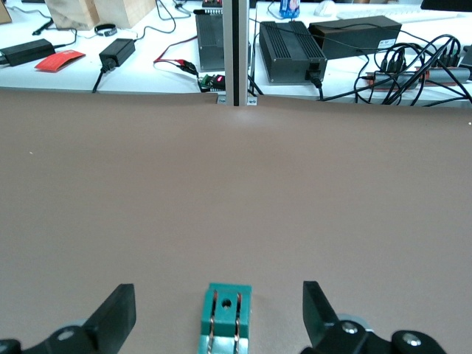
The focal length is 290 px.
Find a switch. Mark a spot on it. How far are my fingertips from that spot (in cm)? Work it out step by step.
Where the fingertips would meet: pixel (220, 288), depth ≈ 16.4 cm
Switch: pixel (224, 319), depth ≈ 23.7 cm
Forward = object depth - fingertip depth = 23.7 - 16.4 = 7.3 cm
Right of the fingertips ≈ -0.1 cm
Down from the fingertips ≈ 5.4 cm
Distance = sqrt(forward^2 + right^2 + down^2) = sqrt(7.3^2 + (-0.1)^2 + 5.4^2) = 9.1 cm
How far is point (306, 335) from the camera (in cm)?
26.9
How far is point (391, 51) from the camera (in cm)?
63.8
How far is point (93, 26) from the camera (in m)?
0.86
